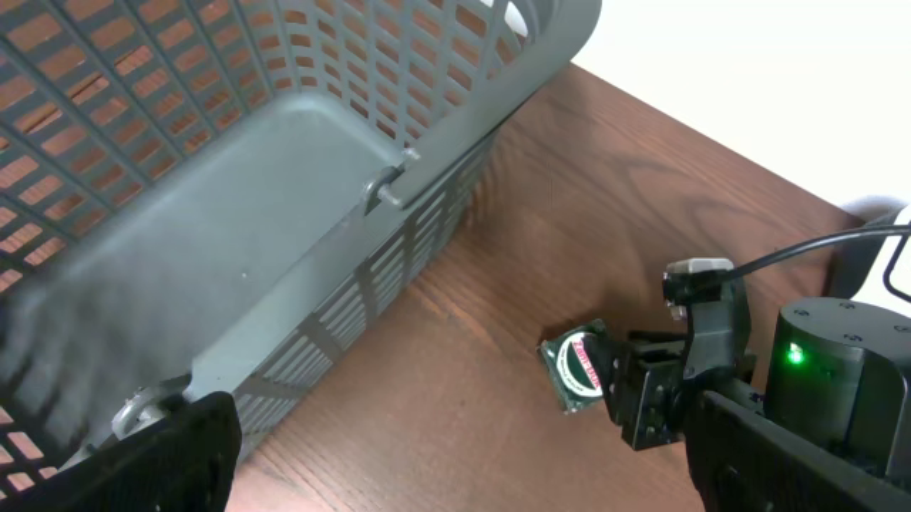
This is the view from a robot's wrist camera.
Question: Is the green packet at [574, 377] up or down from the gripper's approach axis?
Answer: Down

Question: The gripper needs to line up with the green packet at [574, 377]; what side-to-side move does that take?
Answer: Right 9.8 centimeters

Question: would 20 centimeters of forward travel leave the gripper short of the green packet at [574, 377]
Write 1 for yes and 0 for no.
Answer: 1

